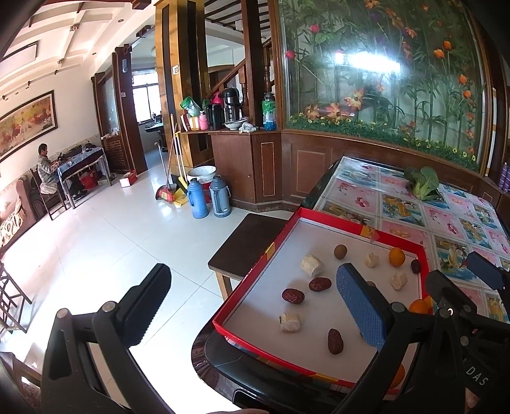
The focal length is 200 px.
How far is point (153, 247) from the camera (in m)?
1.434
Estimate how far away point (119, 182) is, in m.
2.816
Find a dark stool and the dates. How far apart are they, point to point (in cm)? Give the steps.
Dark stool: pixel (245, 242), depth ~ 72.3 cm
Dates: pixel (292, 295), depth ~ 21.6 cm
Difference in the image plane ~ 7.6 cm
Depth difference = 72.3 - 21.6 = 50.7 cm
Total distance = sqrt(difference in the image plane**2 + depth difference**2) = sqrt(7.6**2 + 50.7**2) = 51.3 cm
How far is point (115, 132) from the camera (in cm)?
284.1
